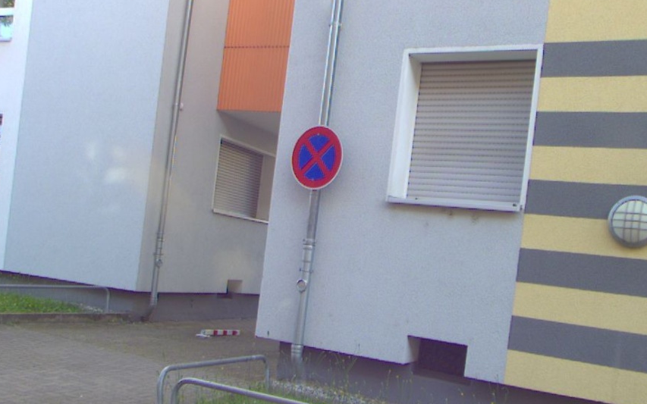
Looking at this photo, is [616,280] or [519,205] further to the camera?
[519,205]

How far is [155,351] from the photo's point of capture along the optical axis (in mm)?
9444

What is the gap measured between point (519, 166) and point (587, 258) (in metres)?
1.07

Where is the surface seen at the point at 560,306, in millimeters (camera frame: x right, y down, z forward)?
(1947, 830, 6087)

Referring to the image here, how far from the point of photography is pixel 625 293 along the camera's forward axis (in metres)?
5.81

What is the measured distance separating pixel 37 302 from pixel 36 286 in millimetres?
1926

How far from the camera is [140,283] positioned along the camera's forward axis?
11.8 m

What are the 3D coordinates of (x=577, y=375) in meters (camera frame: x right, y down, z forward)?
(2.05, 1.35, 5.93)

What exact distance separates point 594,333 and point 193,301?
8867 millimetres

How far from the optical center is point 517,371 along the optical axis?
20.3 feet

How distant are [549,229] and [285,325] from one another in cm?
272

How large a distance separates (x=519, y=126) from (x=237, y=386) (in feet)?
12.2

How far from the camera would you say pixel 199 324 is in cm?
1314

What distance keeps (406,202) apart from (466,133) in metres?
0.82

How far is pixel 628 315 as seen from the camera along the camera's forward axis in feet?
19.1

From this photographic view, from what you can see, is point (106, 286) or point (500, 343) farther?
point (106, 286)

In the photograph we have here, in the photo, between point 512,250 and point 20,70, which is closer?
point 512,250

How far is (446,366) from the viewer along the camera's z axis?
6804 mm

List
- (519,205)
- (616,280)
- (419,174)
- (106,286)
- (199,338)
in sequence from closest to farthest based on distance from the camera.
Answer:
(616,280) → (519,205) → (419,174) → (199,338) → (106,286)

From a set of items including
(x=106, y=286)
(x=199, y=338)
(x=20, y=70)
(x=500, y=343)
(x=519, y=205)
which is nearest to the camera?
(x=500, y=343)

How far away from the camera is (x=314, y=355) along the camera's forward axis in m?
7.33

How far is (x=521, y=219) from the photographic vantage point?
250 inches

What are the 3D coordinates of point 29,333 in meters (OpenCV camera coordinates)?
(-3.79, 1.64, 9.54)
